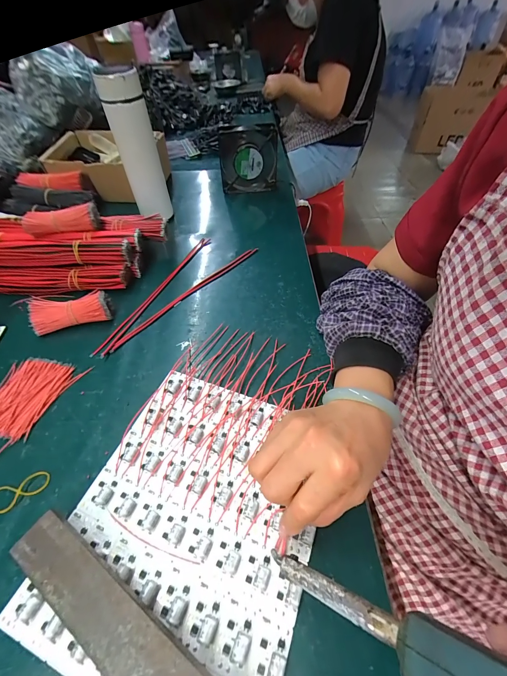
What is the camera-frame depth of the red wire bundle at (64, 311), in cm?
40.7
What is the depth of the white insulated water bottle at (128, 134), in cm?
53.0
